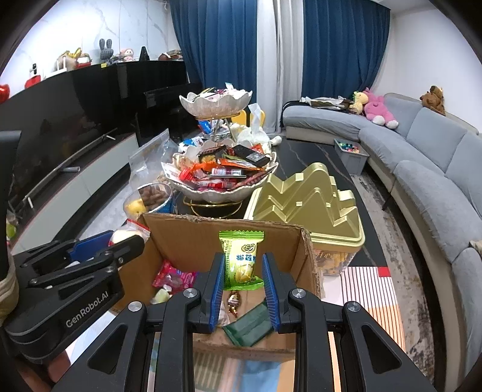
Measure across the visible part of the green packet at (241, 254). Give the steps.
Actual span ≈ 4.2 cm
Opposite edges: (241, 230), (241, 290)
Span in the image = 290 - 230 = 60 px
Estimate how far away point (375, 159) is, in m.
1.156
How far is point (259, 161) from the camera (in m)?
0.419
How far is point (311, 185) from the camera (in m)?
0.258
